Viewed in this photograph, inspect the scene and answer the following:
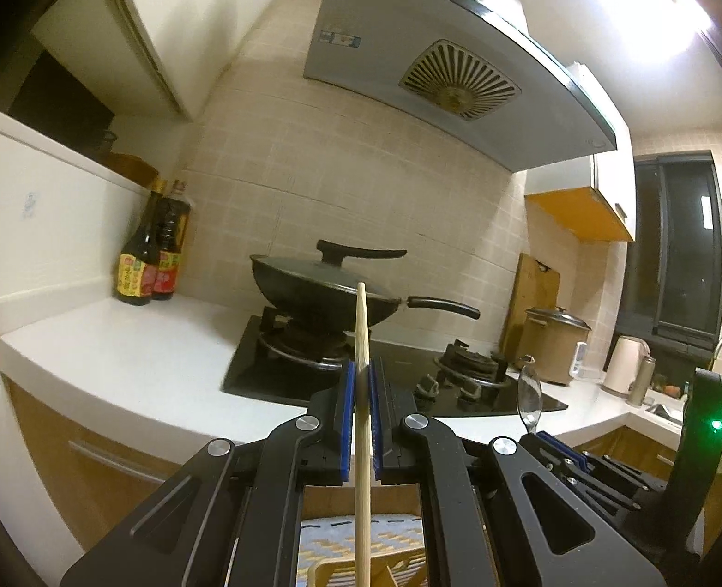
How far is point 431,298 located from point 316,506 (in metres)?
0.461

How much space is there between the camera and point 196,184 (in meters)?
0.675

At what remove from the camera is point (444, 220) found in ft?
3.006

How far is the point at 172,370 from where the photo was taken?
293 mm

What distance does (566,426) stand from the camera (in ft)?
1.346

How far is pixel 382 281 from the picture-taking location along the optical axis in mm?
879

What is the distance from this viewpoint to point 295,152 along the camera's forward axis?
0.748 m

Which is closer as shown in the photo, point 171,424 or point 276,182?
point 171,424

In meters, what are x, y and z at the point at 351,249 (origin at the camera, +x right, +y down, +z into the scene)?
(-0.018, -0.088, 0.563)

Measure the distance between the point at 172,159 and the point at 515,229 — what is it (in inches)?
49.16

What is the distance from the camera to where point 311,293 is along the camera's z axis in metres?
0.438

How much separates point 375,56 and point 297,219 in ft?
1.773

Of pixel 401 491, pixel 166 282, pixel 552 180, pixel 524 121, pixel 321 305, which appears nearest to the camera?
pixel 401 491

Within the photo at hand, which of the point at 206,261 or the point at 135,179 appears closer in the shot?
the point at 135,179

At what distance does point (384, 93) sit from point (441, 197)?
40.9 centimetres

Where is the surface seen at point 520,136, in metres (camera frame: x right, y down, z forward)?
(0.542, -0.535, 0.746)

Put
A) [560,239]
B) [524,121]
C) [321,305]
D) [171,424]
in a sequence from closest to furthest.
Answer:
[171,424], [321,305], [524,121], [560,239]

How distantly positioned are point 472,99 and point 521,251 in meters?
0.657

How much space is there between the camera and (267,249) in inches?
30.11

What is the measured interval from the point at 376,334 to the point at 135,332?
2.258ft

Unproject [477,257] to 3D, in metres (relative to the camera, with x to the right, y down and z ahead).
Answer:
(0.424, -0.133, 0.974)

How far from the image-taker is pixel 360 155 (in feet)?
2.641

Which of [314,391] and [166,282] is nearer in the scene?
[314,391]
